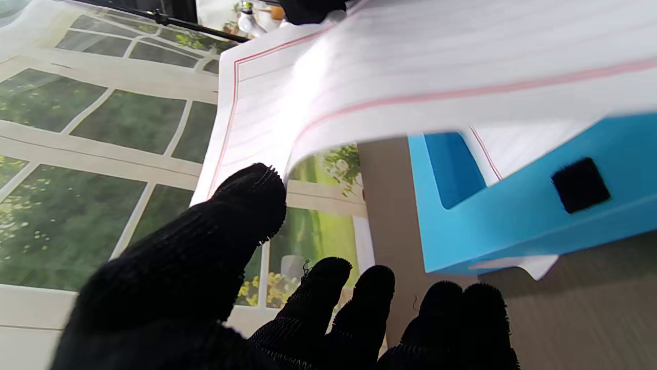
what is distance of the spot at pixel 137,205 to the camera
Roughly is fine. 45 cm
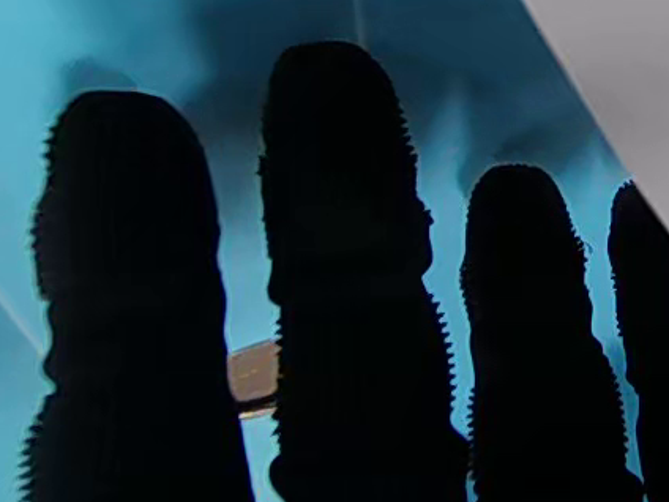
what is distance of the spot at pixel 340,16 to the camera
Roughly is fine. 11 cm
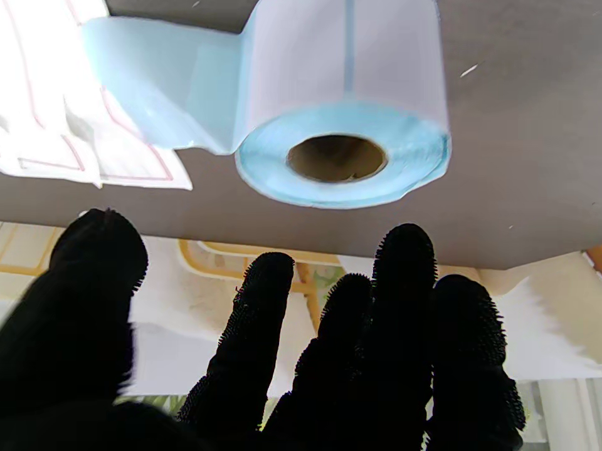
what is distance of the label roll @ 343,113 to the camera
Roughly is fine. 11 cm
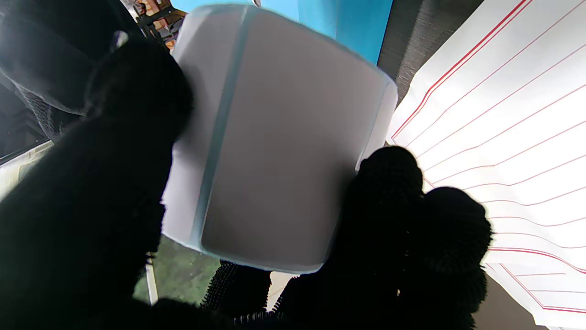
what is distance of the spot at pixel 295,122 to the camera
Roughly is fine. 8 cm
